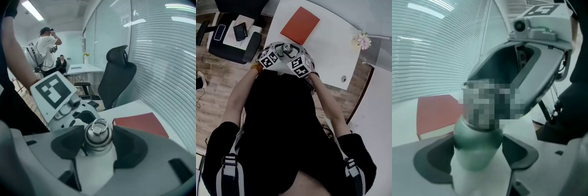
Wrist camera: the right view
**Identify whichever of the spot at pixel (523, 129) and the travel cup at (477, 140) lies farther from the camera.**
The spot at pixel (523, 129).

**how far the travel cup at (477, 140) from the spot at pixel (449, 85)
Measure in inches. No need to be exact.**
Best guess: 21 inches.

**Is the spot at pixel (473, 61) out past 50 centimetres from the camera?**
yes

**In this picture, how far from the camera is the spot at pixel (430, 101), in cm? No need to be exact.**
Roughly 21 centimetres.

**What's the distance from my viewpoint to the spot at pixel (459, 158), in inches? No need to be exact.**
Approximately 3 inches.

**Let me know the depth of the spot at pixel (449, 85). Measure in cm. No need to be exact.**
48 centimetres, roughly.

